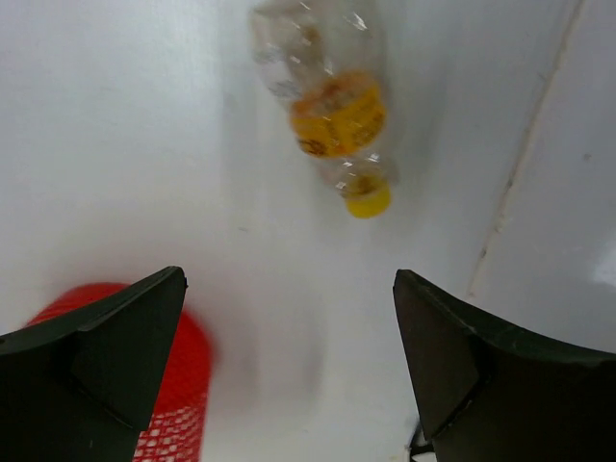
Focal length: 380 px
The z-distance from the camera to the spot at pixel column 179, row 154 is 28.1 centimeters.
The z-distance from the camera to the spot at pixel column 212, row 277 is 34.3 centimeters.
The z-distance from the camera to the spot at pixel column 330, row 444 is 48.8 centimeters.
